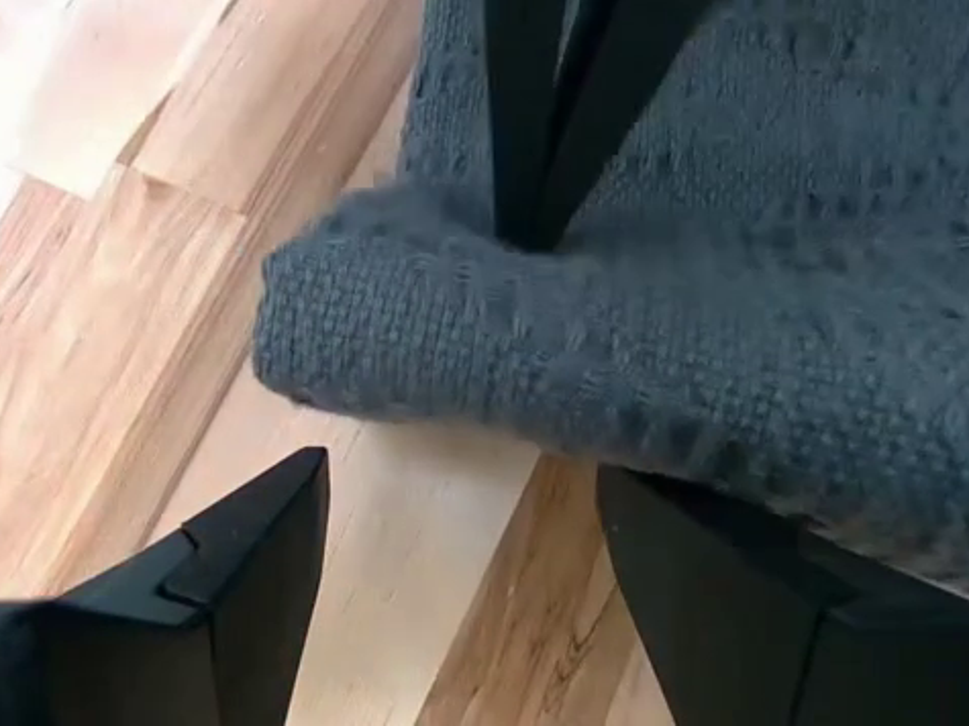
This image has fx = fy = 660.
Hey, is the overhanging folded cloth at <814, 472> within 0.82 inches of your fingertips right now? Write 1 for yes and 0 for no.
0
